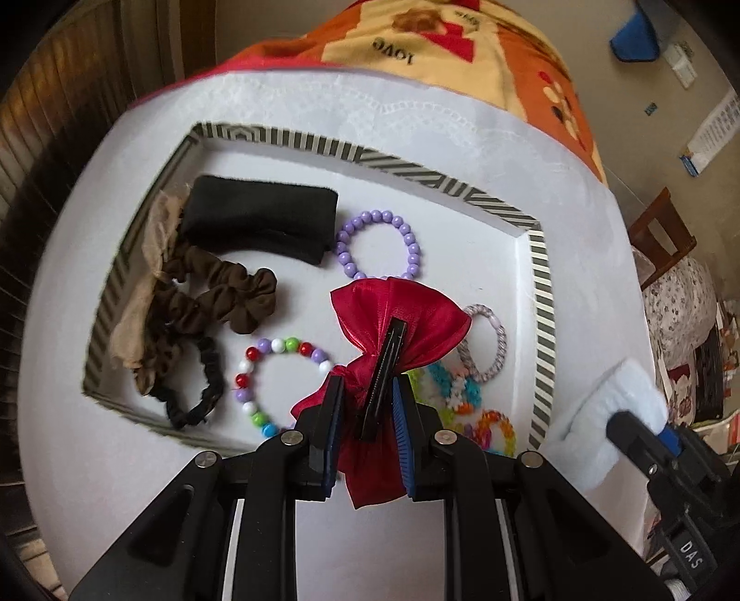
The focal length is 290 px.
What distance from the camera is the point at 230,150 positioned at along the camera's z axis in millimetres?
203

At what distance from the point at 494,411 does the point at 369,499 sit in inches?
5.20

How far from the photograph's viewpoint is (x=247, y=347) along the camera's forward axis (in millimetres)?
175

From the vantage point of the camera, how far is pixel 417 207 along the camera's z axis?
9.41 inches

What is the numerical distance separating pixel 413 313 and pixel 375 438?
0.059 m

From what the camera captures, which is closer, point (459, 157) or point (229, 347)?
point (229, 347)

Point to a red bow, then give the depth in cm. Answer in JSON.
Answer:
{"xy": [398, 319], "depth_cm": 12.6}

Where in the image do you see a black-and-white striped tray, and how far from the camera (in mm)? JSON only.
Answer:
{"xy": [539, 296], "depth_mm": 224}

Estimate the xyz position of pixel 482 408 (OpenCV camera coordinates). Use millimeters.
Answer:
(88, 77, 201)

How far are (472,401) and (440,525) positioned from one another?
10.5 centimetres

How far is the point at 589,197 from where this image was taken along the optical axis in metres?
0.309

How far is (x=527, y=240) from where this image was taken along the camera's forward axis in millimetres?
248

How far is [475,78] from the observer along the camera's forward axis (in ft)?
0.806

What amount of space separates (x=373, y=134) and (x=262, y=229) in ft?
0.479

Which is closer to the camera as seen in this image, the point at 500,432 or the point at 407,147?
the point at 500,432

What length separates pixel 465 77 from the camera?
0.244m

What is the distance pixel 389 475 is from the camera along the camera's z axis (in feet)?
0.361

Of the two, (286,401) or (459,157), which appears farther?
(459,157)

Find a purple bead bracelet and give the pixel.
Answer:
(378, 248)

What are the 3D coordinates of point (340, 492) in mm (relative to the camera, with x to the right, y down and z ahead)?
(-20, 123, 163)
